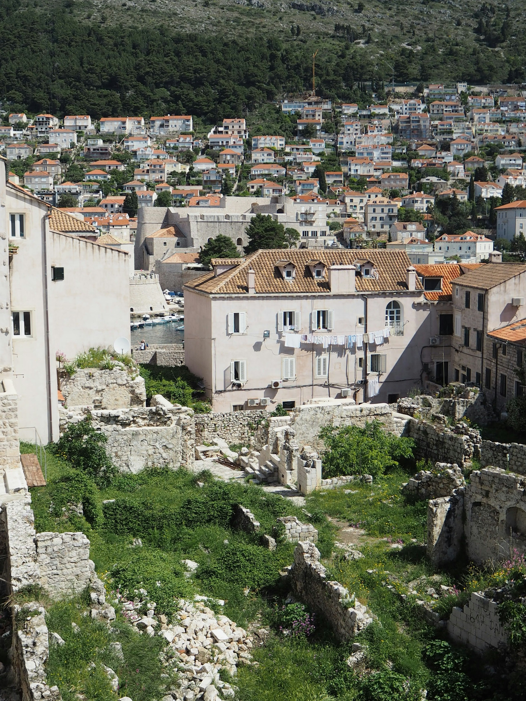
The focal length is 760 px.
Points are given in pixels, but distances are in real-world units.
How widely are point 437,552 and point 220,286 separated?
69.2 ft

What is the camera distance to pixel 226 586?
1680cm

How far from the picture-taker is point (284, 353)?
37.6 meters

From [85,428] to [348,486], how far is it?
337 inches

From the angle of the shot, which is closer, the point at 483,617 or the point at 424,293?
the point at 483,617

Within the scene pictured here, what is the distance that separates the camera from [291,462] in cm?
2517

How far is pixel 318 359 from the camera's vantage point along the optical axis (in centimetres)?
3825

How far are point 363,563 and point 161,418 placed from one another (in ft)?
33.7

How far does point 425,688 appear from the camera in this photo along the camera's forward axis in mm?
13243

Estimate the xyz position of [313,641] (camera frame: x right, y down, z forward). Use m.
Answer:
(0.99, 5.69, 14.98)

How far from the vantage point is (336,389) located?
3858cm

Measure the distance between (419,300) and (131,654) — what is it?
3006cm

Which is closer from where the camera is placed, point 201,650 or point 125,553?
point 201,650

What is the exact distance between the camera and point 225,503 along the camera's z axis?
2110 cm

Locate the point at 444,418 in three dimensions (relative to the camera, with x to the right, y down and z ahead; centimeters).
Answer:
(668, 251, 2819)

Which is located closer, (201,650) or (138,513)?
(201,650)

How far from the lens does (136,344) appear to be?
66.3 metres

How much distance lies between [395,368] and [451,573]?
22444mm

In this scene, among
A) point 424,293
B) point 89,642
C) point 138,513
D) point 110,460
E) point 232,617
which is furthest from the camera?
point 424,293

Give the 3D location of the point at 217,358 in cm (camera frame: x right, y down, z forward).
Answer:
(-217, 37, 3642)

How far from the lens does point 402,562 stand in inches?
722

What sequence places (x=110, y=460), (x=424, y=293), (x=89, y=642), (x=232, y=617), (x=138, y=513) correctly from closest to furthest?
(x=89, y=642) → (x=232, y=617) → (x=138, y=513) → (x=110, y=460) → (x=424, y=293)

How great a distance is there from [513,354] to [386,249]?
12827mm
